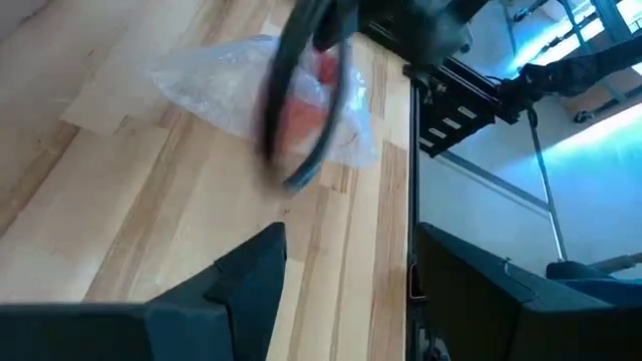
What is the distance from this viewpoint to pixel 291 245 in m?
0.352

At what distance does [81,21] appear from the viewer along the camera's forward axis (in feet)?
1.133

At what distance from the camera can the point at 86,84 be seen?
1.051ft

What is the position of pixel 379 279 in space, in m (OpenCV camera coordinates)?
(0.067, 0.114, 0.386)

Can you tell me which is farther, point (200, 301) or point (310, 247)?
point (310, 247)

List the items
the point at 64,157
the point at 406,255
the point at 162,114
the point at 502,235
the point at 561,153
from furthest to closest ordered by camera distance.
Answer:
1. the point at 561,153
2. the point at 502,235
3. the point at 406,255
4. the point at 162,114
5. the point at 64,157

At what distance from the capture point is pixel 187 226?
310mm

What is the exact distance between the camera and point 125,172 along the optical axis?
0.304 m

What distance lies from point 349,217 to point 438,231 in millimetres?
307

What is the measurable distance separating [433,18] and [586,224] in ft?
9.150

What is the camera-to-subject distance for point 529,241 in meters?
1.924

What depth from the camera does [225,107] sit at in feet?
1.265

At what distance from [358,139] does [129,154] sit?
0.934 ft

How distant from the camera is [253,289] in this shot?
70 millimetres

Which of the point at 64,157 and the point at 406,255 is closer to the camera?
the point at 64,157

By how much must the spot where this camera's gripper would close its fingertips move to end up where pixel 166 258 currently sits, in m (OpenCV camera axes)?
(-0.152, 0.048, 0.180)

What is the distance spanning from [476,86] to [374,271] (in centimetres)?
48.8

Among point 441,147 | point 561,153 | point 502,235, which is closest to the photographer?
point 441,147

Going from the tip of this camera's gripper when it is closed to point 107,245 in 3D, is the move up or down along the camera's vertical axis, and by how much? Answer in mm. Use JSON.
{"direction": "down", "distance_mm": 33}

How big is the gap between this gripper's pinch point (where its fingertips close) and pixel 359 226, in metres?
0.298

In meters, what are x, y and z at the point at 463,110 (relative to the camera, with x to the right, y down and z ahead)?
(0.295, -0.153, 0.680)

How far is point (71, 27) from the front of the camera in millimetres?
337

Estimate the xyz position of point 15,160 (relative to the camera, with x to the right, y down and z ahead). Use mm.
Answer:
(-256, -19, 267)

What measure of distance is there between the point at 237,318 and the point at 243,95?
1.240ft

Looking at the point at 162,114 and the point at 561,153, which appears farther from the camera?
the point at 561,153

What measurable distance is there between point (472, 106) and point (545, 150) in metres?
2.302

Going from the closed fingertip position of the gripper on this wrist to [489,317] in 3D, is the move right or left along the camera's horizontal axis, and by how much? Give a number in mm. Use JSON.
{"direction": "right", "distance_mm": 24}
